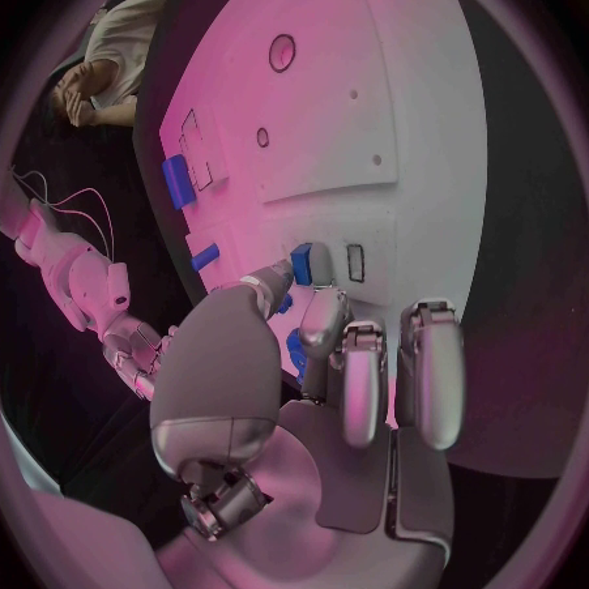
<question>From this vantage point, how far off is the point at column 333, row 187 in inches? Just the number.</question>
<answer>4.0</answer>
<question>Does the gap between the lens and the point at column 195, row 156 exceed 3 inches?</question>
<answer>yes</answer>
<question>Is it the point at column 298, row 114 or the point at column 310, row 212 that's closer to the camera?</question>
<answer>point at column 298, row 114</answer>
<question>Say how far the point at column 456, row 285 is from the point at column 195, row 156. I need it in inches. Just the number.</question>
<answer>10.1</answer>
